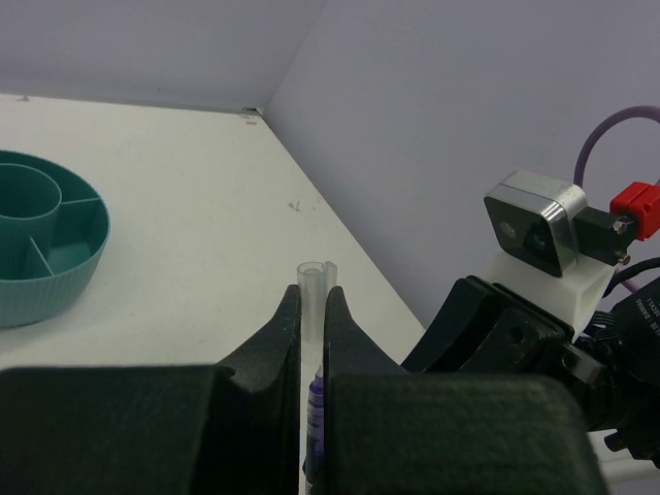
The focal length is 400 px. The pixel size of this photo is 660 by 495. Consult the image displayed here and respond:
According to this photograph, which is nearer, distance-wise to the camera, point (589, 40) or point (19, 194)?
point (19, 194)

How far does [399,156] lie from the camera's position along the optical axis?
77.0 centimetres

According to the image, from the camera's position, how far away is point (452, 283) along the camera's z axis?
750 mm

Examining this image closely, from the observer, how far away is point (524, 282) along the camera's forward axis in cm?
20.2

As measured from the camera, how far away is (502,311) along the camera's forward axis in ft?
0.651

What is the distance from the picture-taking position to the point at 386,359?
0.281ft

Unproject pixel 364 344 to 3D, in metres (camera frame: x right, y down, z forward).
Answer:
(0.007, 0.022, 0.094)

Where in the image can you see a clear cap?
(316, 276)

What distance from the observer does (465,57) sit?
669 millimetres

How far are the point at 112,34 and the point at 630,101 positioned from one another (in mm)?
754

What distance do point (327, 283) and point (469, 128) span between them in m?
0.627

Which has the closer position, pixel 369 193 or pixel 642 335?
pixel 642 335

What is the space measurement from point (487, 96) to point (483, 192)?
0.158 m

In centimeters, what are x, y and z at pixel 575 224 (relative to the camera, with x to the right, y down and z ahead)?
(10.4, -1.1, 17.3)

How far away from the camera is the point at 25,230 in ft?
1.067

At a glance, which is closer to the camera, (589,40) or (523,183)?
(523,183)

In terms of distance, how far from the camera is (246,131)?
2.702 feet

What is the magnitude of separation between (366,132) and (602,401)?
67.4 centimetres
